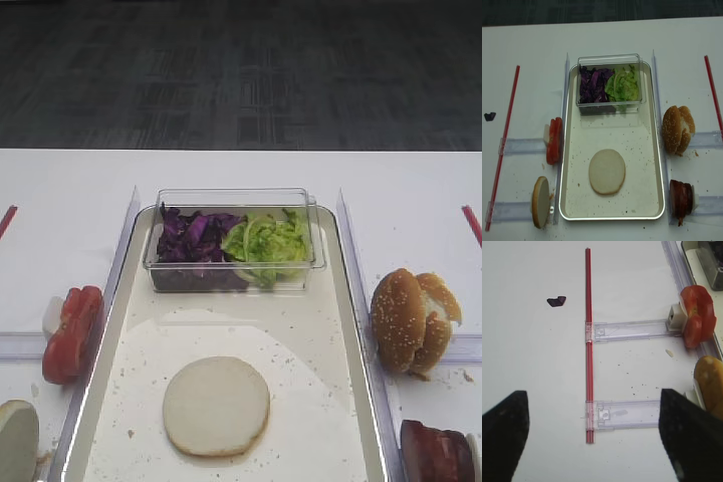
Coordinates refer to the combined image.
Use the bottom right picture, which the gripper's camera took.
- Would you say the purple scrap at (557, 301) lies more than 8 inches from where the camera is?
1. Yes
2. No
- 1
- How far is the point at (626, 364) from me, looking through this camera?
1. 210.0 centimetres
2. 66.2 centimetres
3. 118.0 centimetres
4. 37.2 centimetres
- 4
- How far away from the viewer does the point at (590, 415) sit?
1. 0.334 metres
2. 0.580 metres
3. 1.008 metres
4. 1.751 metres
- 1
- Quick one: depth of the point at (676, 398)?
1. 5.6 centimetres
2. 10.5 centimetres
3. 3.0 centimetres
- 2
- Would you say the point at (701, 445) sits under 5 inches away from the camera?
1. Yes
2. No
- 1
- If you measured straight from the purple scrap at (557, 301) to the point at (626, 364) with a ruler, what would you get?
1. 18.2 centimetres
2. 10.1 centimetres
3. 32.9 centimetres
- 1
